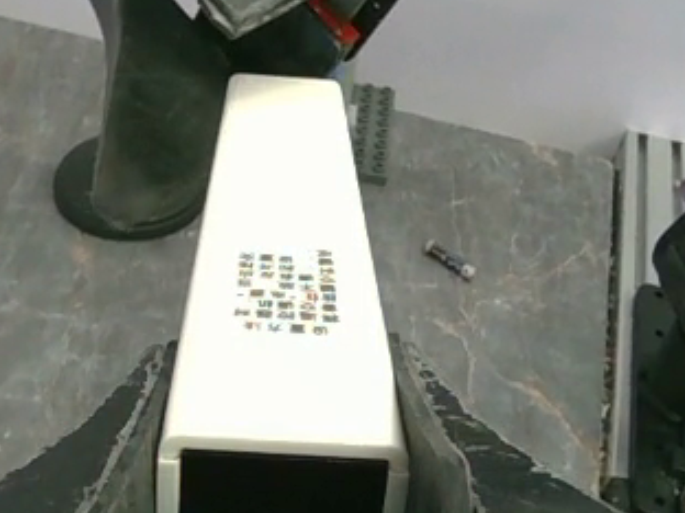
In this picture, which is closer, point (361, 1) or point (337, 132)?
point (337, 132)

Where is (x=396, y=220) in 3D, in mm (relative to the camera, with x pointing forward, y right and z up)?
(732, 40, 28)

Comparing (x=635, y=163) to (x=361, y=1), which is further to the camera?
(x=635, y=163)

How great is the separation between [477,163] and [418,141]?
54 millimetres

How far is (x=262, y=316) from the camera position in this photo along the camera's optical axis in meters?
0.131

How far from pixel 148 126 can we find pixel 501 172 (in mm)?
546

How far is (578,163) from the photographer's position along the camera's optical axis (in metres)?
0.818

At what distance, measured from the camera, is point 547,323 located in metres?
0.673

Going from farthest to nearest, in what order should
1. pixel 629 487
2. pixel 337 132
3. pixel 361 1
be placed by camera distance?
pixel 629 487, pixel 361 1, pixel 337 132

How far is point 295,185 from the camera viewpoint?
175mm

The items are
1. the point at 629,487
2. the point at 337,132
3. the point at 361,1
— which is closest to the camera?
the point at 337,132

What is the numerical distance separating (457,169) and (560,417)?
0.833 feet

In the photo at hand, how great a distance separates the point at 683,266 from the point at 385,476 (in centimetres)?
48.1

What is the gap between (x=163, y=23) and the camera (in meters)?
0.301

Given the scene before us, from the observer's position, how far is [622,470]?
582 millimetres

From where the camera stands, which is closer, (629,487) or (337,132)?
(337,132)

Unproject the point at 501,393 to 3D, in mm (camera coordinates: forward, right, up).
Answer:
(617, 102, -88)

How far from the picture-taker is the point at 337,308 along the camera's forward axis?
13.4cm

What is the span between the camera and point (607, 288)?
70.5 centimetres

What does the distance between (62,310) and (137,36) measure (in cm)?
36.3

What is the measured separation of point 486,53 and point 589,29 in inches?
3.50

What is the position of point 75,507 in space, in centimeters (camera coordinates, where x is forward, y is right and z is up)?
(8.3, -2.4, -2.2)

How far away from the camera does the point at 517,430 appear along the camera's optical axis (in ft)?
1.962
